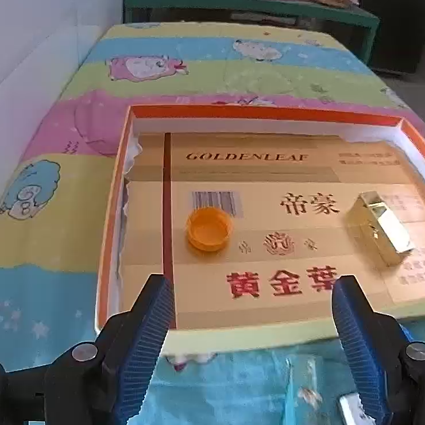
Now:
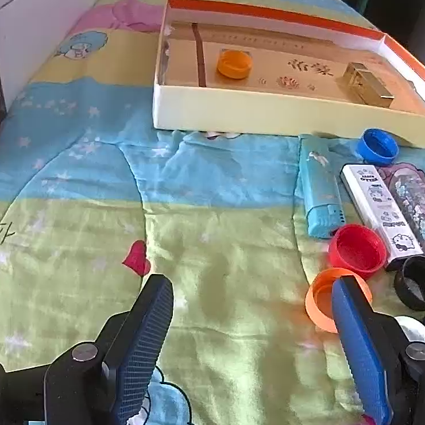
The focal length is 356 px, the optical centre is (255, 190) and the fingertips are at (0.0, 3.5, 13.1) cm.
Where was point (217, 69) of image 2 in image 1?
[187, 239]
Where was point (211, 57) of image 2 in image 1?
[180, 215]
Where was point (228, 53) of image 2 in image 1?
[201, 213]
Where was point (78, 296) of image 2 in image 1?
out of view
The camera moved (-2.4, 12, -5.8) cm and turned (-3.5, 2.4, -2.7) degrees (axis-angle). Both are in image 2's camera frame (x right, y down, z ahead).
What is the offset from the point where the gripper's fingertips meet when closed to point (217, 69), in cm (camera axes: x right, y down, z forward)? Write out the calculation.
In image 1: (187, 239)
Lens distortion: small
Corrected for the turn = (187, 239) rotated by (3.5, -2.4, 2.7) degrees = (170, 214)
Disparity in y = 214 − 69 = 145 px
Pixels from centre = 214 − 190 = 24 px
Depth = (focal length × move down − pixels from centre × move ahead) ÷ disparity = (356 × 12 − 24 × (-5.8)) ÷ 145 = (4272 − (-139.2)) ÷ 145 = 4411.2 ÷ 145 = 30.4 cm
Right of the camera ≈ -3.4 cm
Down from the camera ≈ -10.8 cm
From the fingertips = (right, down, depth) − fingertips = (-3.4, -10.8, 30.4) − (0.0, 3.5, 13.1) = (-3.4, -14.3, 17.3) cm
Would closing now pinch that exact spot? no
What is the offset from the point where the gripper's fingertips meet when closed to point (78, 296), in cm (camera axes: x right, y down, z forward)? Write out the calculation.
In image 1: out of view, so can't triangulate
Estimated depth ≈ 13.7 cm
Right of the camera ≈ -7.7 cm
Down from the camera ≈ 4.6 cm
From the fingertips = (right, down, depth) − fingertips = (-7.7, 4.6, 13.7) − (0.0, 3.5, 13.1) = (-7.7, 1.1, 0.6) cm
Would closing now pinch that exact spot? no
